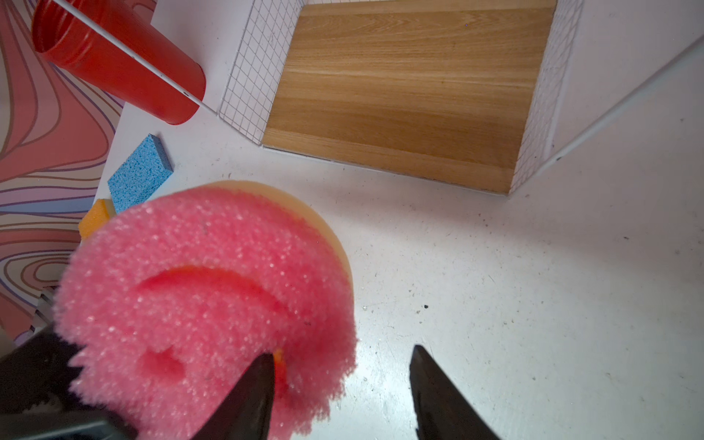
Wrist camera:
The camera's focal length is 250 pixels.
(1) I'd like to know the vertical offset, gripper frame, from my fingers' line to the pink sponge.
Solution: Up by 3.6 cm
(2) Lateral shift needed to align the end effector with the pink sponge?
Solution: Left by 4.0 cm
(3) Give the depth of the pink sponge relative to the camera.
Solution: 7.8 cm
